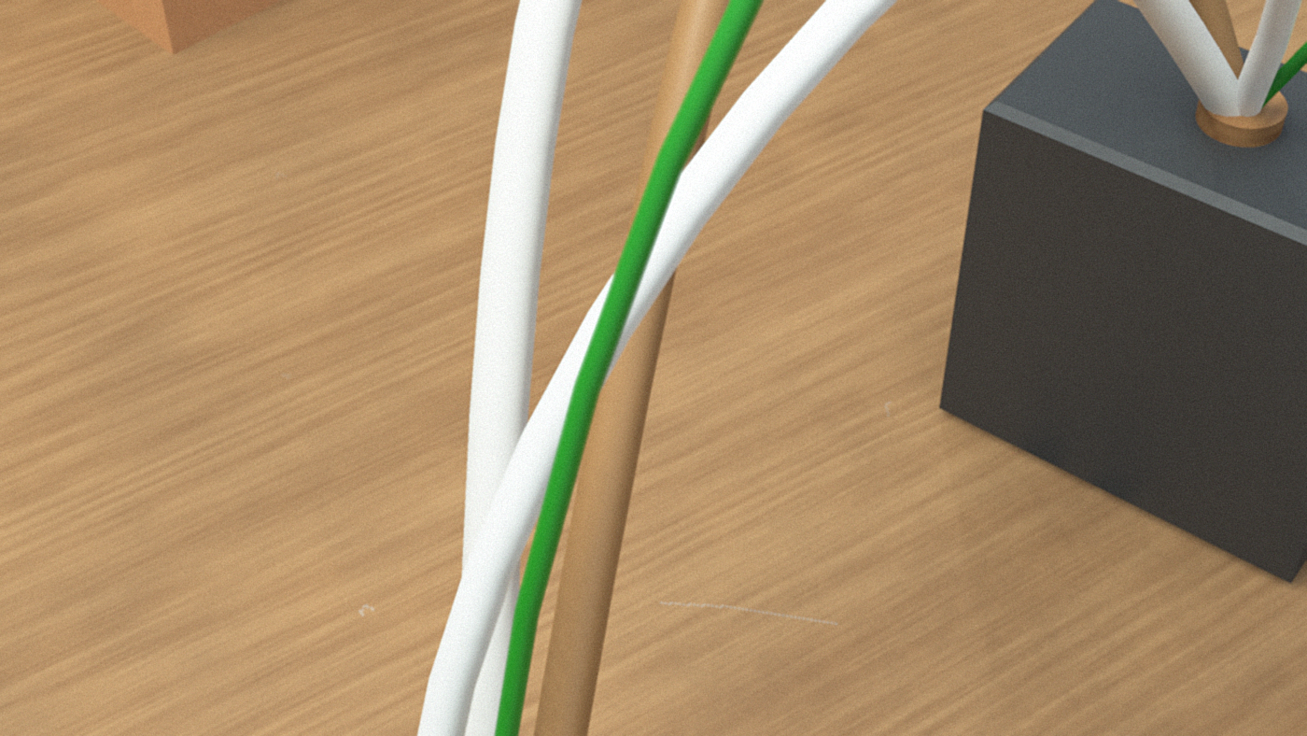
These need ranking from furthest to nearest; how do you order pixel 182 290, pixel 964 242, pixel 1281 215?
pixel 182 290 → pixel 964 242 → pixel 1281 215

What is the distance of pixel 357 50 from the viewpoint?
0.61m

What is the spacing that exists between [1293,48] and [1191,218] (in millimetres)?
227

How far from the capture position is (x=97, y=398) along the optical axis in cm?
50.5

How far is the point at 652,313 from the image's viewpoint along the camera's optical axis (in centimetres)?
29.0

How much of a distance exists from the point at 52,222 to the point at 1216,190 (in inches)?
12.66

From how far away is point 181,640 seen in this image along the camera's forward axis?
450mm

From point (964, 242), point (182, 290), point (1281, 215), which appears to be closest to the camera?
point (1281, 215)

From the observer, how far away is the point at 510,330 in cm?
28.7

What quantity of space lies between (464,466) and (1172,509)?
0.17 metres

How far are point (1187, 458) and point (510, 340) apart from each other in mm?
224

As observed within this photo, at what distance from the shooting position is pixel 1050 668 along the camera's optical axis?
444 mm

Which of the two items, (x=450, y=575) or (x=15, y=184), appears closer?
(x=450, y=575)

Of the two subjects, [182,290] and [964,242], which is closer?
[964,242]

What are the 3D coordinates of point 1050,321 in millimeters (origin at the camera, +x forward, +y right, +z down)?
(457, 93, -11)

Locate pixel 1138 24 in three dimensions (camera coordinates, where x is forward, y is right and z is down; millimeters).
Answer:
(452, 112, -79)

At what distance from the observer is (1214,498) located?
45.8 centimetres

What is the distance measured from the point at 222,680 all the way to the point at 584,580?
175mm

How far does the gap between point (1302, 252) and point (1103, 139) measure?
0.159ft

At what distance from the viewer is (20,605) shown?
0.46 meters

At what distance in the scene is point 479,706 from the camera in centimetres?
29.8

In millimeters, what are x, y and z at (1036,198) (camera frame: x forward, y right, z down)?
(438, 86, -38)
